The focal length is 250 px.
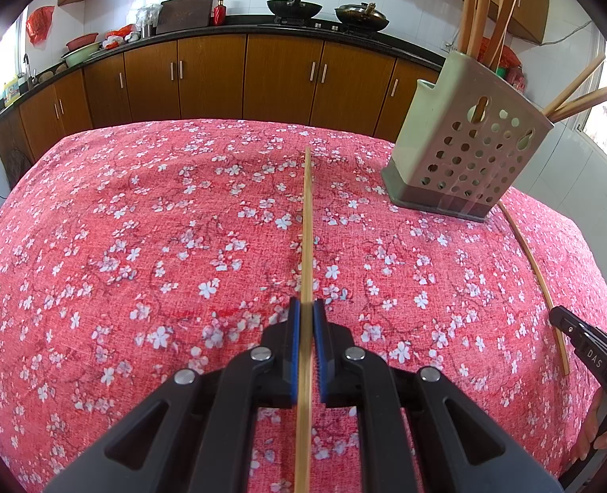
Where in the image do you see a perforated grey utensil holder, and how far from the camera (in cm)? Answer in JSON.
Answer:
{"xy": [464, 147], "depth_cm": 14.3}

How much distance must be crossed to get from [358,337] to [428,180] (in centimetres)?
13.7

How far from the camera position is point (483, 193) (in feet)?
0.589

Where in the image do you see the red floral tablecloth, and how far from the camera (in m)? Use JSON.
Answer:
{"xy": [145, 235], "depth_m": 0.132}

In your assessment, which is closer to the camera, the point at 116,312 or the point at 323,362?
the point at 323,362

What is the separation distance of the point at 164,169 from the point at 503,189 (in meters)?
0.309

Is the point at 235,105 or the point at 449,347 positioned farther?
the point at 235,105

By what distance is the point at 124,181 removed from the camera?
0.160 meters

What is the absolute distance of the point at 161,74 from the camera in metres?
0.864

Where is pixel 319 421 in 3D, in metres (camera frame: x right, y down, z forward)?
(0.007, 0.077, 0.087)

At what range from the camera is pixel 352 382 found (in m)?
0.067

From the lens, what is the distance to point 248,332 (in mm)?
109

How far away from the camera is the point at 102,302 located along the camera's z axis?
99mm

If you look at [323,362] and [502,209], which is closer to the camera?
[323,362]

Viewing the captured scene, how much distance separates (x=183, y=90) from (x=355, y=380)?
1.389 metres

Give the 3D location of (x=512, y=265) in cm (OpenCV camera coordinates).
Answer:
(20.1, 1.8, 17.1)

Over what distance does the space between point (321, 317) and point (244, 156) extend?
0.514ft

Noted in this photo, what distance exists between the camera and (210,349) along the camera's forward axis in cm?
10.0

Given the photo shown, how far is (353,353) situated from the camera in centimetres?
7.6
